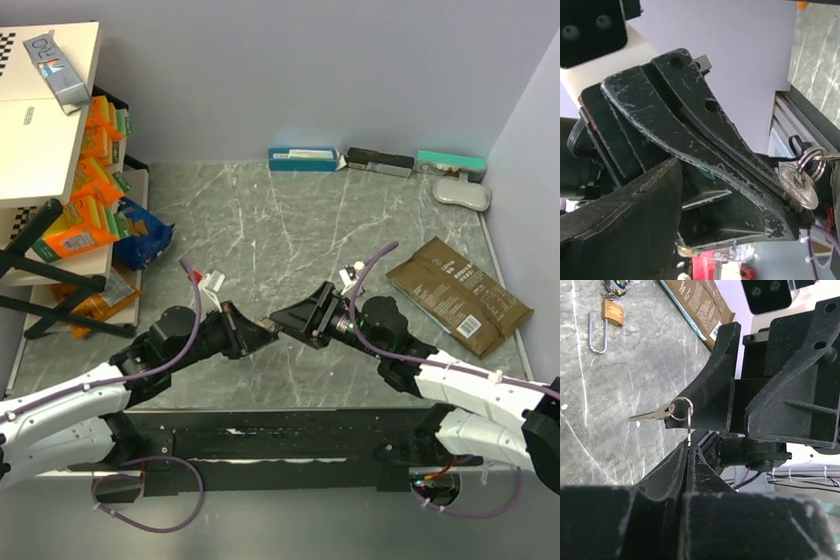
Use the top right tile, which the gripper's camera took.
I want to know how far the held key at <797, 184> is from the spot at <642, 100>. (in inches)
~3.6 in

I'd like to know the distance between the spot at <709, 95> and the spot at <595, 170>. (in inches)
~4.5 in

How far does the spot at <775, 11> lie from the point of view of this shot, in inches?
~27.4 in

